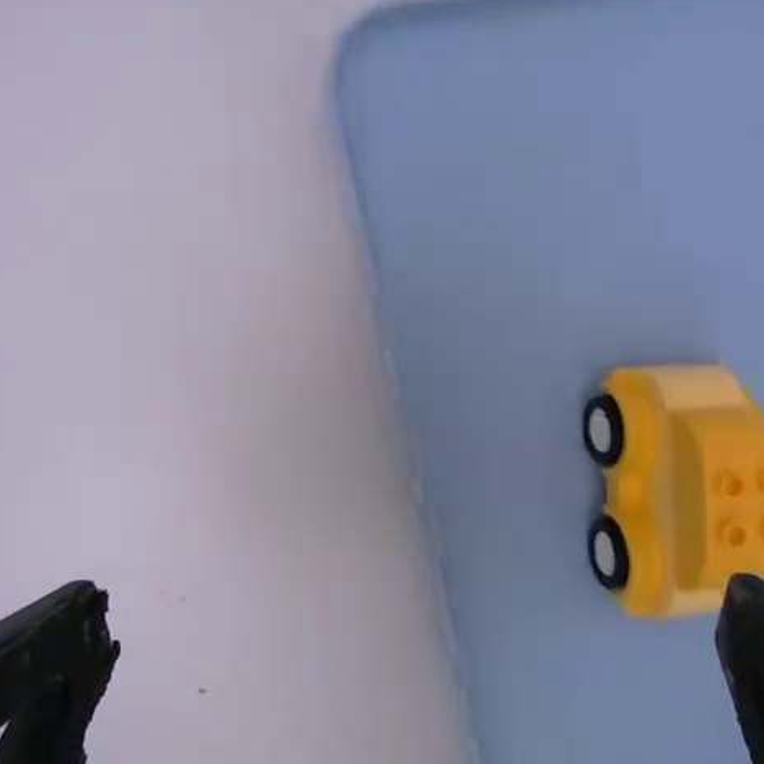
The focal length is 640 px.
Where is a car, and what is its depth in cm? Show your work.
Location: (694, 489)
Edges: (688, 365), (691, 612)
Apparent size = sqrt((691 - 688)**2 + (612 - 365)**2) = 247 px
True size ~ 8.9 cm
Depth = focal length * true size / apparent size = 640 * 8.9 / 247 = 23.1 cm
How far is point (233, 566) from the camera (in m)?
0.241
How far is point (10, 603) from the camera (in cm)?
22.7
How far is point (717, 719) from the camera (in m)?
0.273
